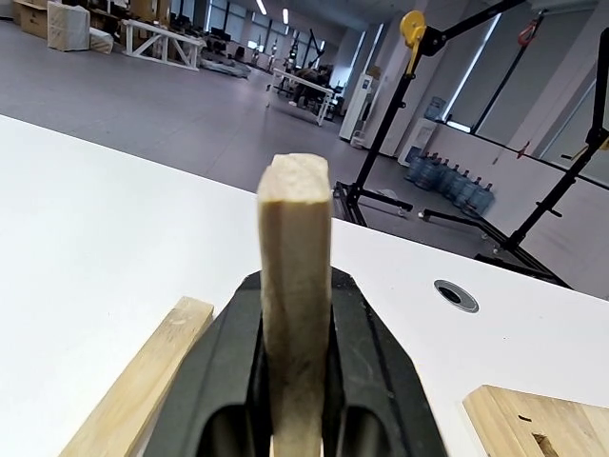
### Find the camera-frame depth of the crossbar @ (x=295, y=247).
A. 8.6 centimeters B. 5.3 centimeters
B

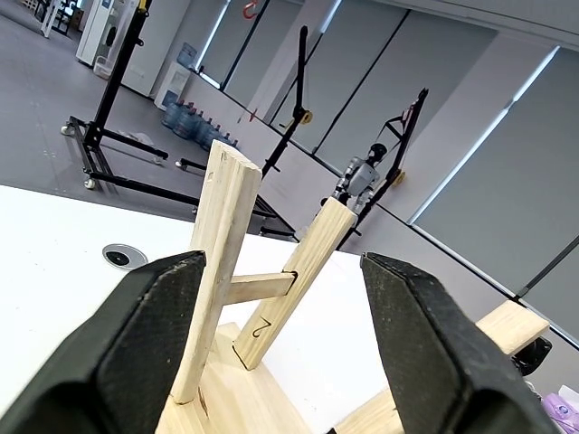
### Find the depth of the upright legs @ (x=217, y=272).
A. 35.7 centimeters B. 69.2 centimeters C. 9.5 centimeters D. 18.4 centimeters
D

